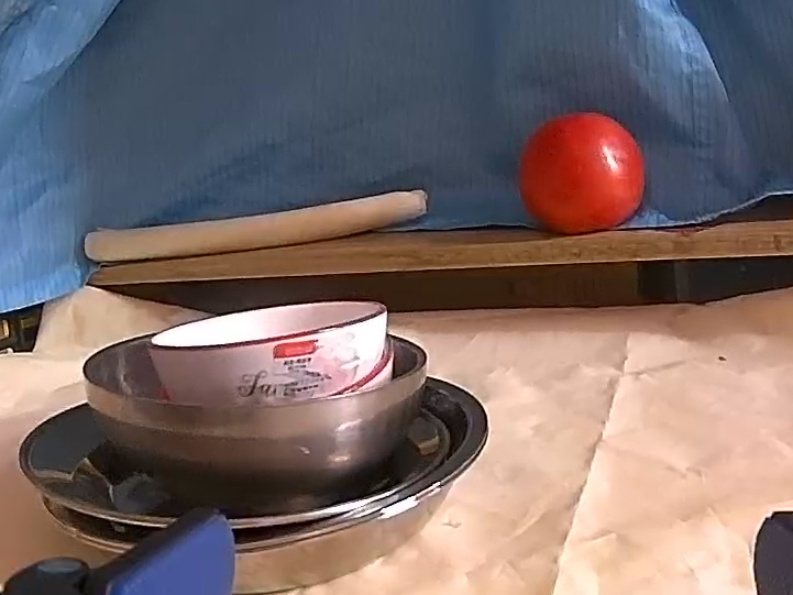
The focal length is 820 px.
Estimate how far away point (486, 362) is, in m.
0.45
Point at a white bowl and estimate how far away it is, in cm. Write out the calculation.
Pixel: (316, 348)
Edge pixels: (156, 370), (386, 342)
Span in pixels = √((386 − 156)² + (370 − 342)²) = 232 px
Actual span ≈ 8.0 cm
Distance = focal length × actual span / span in pixels = 820 × 8.0 / 232 = 28.3 cm
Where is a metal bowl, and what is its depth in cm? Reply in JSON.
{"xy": [242, 458], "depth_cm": 24.3}
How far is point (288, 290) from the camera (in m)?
0.52
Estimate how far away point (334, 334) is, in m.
0.26
